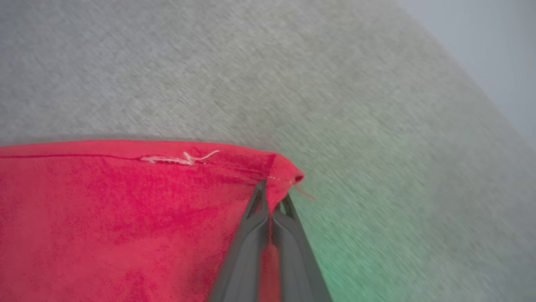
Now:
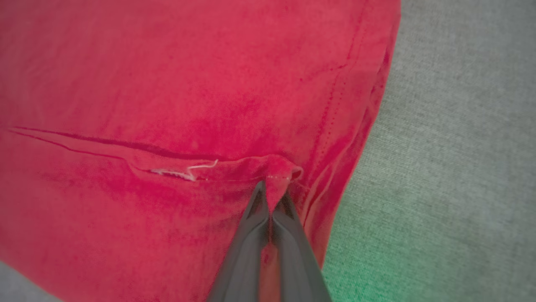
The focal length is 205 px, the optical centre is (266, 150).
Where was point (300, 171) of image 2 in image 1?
moved
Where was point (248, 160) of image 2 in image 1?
moved
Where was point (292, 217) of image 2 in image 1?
on the gripper
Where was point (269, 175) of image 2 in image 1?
moved
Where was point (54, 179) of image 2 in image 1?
out of view
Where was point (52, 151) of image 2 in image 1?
out of view
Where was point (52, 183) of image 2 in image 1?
out of view
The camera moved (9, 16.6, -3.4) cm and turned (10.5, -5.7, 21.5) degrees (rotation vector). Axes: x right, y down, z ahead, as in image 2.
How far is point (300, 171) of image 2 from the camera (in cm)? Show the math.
Same point in image 1: it moved, so can't triangulate
Estimated depth ≈ 9.8 cm
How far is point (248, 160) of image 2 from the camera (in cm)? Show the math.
Same point in image 1: it moved, so can't triangulate
Estimated depth ≈ 9.9 cm
